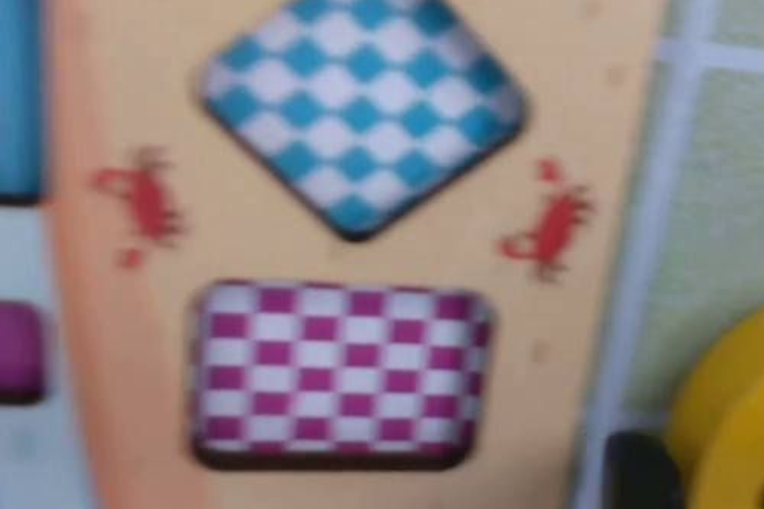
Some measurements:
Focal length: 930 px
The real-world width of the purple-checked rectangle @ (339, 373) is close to 0.024m.
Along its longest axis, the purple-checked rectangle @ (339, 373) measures 0.035m.
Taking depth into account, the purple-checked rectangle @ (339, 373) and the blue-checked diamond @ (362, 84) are 0.035m apart.
